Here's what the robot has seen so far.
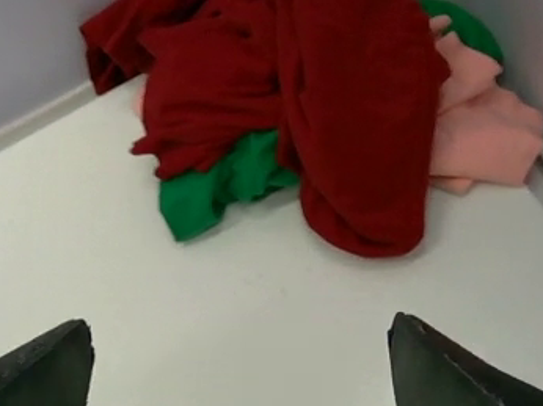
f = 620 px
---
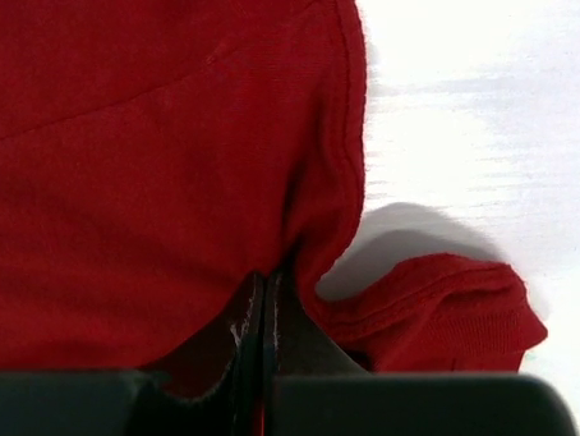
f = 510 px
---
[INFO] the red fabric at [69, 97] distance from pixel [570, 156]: 0.131 m
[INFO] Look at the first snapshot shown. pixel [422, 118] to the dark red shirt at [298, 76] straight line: 0.091 m
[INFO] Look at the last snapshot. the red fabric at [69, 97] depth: 0.126 m
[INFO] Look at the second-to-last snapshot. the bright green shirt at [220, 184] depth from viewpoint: 0.493 m
